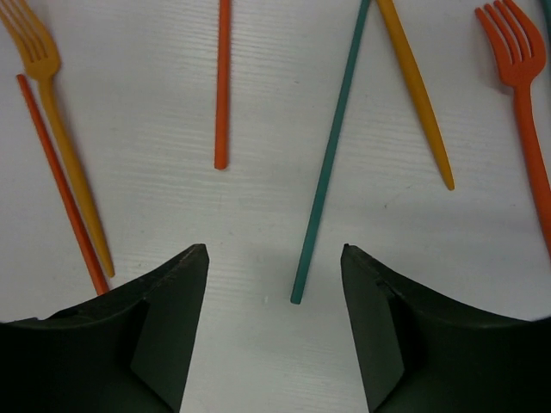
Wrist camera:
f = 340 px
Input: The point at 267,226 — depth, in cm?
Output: 21.4
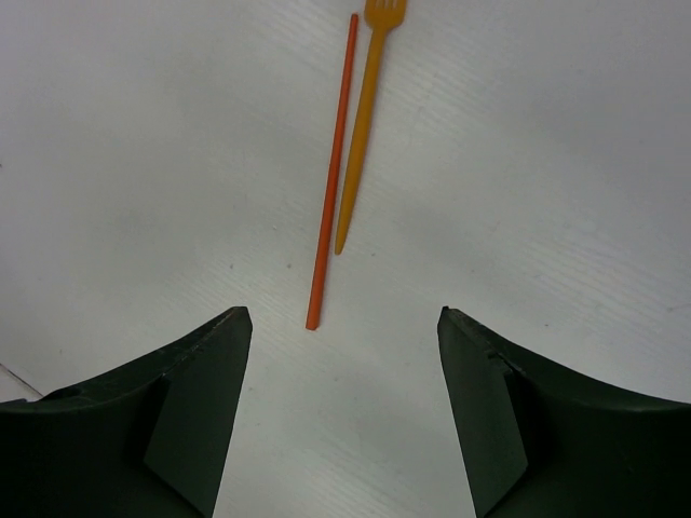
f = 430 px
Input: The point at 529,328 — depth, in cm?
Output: 24.1
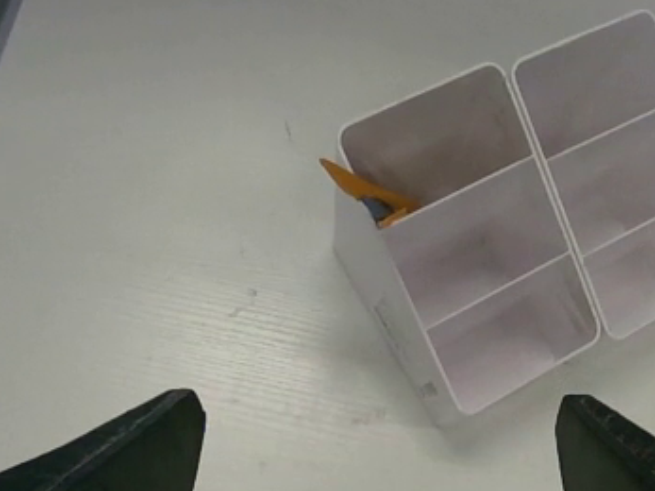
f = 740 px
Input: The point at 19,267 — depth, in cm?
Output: 46.4
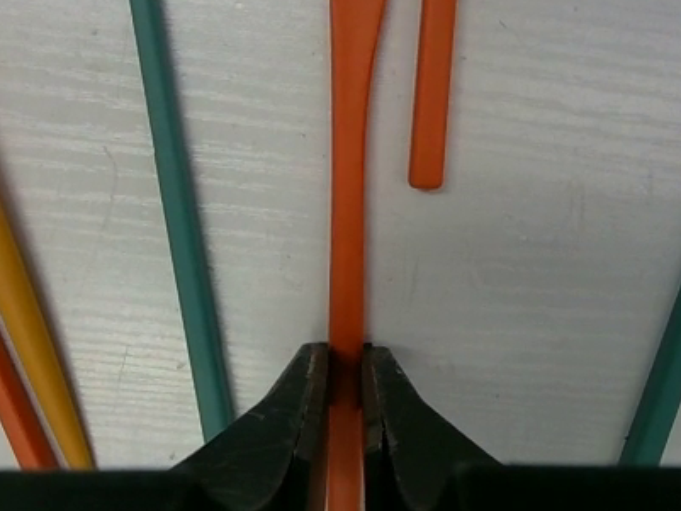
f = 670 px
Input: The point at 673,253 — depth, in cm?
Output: 14.2
